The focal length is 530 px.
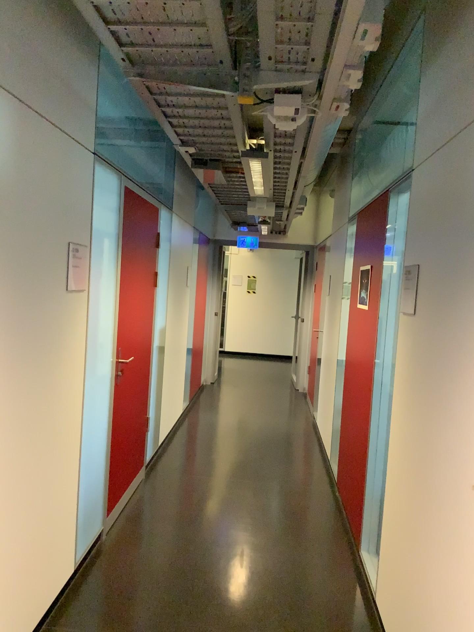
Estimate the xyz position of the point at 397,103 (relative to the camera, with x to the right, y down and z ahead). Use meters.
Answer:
(1.33, -1.69, 4.32)

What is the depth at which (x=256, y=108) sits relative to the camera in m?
2.19

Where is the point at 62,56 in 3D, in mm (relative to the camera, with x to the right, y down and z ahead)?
(-685, -991, 2064)

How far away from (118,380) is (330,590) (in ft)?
5.63

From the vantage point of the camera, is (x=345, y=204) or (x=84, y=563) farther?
(x=345, y=204)

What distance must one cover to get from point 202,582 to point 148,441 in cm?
182

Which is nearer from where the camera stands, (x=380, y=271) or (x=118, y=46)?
(x=118, y=46)

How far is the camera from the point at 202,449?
4816mm

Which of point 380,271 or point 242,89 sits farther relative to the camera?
point 380,271

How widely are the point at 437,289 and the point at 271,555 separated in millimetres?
1951

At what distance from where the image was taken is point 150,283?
3572 millimetres

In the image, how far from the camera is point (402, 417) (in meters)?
2.29

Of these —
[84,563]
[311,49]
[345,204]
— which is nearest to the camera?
[311,49]

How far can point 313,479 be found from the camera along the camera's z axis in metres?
4.27

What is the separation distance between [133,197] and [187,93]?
4.01ft

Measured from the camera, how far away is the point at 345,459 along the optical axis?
3.46 m

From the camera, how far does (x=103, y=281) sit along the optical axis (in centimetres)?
282

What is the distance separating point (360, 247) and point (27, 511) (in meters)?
2.79

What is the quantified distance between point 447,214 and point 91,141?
1622mm

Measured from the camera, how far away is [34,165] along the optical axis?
6.20ft

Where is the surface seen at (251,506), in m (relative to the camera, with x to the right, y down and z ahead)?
(0.11, 1.38, 3.68)

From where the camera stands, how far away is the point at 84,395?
2.61 metres

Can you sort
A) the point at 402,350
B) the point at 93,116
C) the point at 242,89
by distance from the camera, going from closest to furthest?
1. the point at 242,89
2. the point at 402,350
3. the point at 93,116
